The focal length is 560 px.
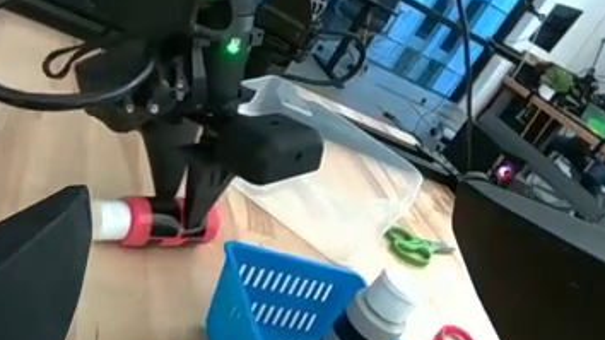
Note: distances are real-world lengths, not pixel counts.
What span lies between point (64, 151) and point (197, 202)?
12.9 centimetres

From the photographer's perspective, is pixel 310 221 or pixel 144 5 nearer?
pixel 144 5

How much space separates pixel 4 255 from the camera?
71 millimetres

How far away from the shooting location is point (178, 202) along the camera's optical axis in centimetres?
39.2

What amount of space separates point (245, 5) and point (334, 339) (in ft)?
0.665

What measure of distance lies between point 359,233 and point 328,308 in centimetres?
19.5

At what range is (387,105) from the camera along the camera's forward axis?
16.472 ft

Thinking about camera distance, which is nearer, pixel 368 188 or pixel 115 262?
pixel 115 262

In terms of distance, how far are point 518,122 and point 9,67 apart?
390.0 cm

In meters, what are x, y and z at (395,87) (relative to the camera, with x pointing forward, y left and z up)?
(5.312, -0.856, 0.776)

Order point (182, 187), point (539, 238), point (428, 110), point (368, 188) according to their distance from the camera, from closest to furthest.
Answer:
point (539, 238) < point (182, 187) < point (368, 188) < point (428, 110)

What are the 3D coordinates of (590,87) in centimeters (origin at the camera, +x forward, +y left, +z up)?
(387.9, -188.9, 55.2)

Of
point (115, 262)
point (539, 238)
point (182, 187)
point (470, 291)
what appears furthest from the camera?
point (470, 291)

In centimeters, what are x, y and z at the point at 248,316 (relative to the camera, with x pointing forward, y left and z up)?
(30.3, 3.0, -7.8)

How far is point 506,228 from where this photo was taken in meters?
0.101

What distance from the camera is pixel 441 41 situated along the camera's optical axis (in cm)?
513.3

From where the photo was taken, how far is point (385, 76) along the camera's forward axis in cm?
527.2

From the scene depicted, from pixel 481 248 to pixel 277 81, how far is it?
0.638m

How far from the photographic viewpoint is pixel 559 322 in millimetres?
90

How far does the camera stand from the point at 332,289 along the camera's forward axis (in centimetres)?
39.7

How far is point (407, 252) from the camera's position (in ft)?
2.049

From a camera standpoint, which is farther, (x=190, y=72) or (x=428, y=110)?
(x=428, y=110)

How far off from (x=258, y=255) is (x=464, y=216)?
25.0 centimetres
